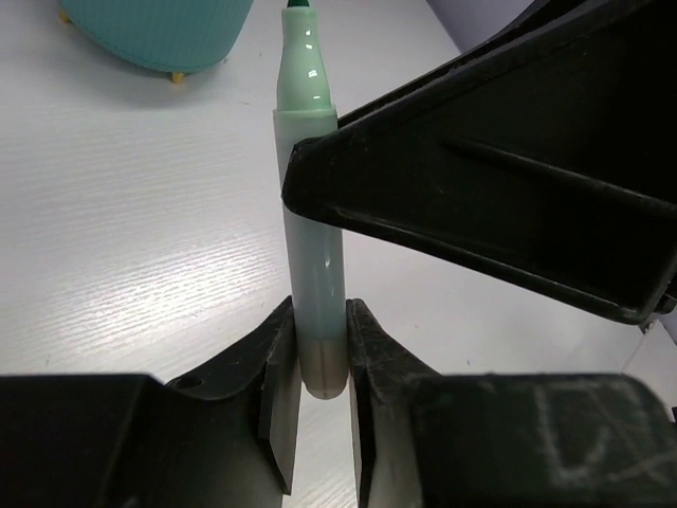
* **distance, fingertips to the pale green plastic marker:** 7.6cm
